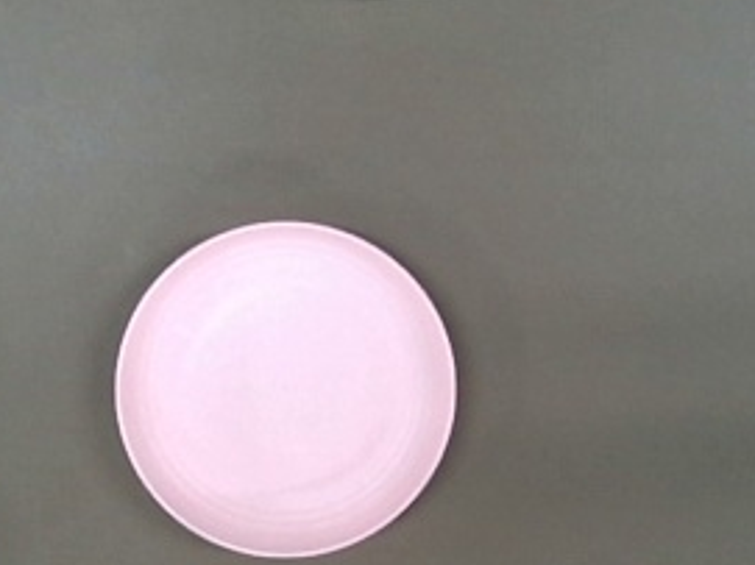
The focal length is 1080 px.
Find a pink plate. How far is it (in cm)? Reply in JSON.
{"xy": [285, 371], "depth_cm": 65.2}
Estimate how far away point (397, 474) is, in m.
0.651
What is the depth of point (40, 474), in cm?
65.9
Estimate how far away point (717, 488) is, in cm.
66.7
